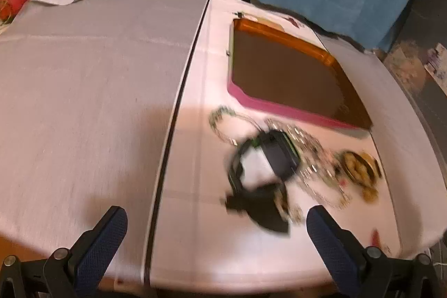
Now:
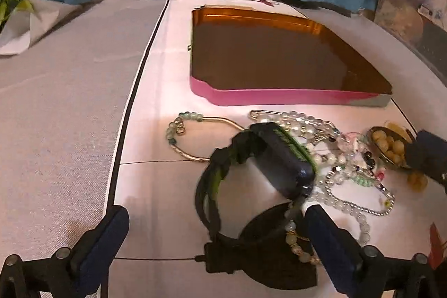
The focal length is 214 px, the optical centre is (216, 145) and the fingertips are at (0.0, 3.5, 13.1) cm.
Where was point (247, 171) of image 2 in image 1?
[257, 155]
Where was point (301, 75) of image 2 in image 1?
[306, 99]
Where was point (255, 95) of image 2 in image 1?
[272, 107]
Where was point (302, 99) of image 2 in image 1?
[303, 118]
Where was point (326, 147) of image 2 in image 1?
[310, 155]
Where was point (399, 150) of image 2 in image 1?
[362, 172]
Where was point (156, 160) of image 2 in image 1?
[201, 135]
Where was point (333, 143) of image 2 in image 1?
[315, 153]
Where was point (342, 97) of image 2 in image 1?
[332, 123]
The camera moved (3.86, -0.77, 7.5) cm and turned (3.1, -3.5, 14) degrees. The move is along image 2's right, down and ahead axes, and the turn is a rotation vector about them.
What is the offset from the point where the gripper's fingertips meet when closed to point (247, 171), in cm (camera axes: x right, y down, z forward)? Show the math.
In image 1: (257, 155)
Lens distortion: too large to triangulate
Depth ≈ 14.1 cm
Right of the camera = (x − centre x) × depth ÷ focal length = (247 − 216) × 14.1 ÷ 214 = 2.0 cm
Down from the camera = (y − centre y) × depth ÷ focal length = (171 − 145) × 14.1 ÷ 214 = 1.7 cm
From the fingertips = (right, down, depth) − fingertips = (2.0, 1.7, 14.1) − (0.0, 3.5, 13.1) = (2.0, -1.8, 1.0) cm
Between the fingers? maybe
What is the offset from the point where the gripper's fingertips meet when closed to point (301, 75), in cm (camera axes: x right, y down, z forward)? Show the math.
In image 1: (306, 99)
Lens distortion: too large to triangulate
Depth ≈ 22.4 cm
Right of the camera ≈ 9.9 cm
Down from the camera ≈ -8.0 cm
From the fingertips = (right, down, depth) − fingertips = (9.9, -8.0, 22.4) − (0.0, 3.5, 13.1) = (9.9, -11.5, 9.3) cm
Between the fingers? no
